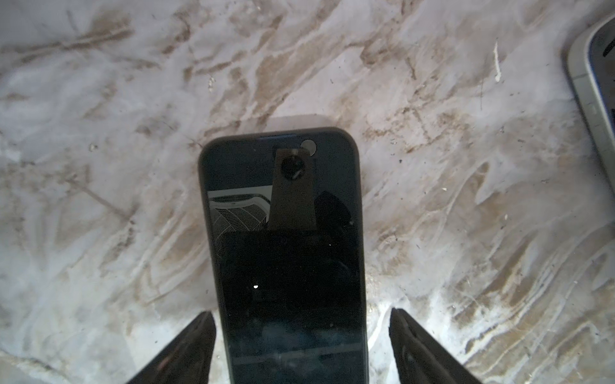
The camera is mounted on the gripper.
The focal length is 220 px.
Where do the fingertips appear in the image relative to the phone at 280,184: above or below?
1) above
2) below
2
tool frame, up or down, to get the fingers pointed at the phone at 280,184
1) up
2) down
1
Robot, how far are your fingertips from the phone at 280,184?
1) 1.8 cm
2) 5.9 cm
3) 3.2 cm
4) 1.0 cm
2
